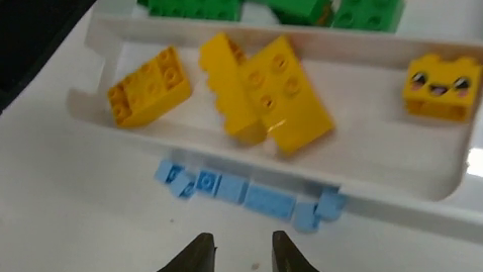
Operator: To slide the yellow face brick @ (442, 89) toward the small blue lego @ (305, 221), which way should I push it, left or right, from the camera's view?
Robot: left
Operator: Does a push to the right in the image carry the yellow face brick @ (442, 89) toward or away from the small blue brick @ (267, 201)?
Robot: away from
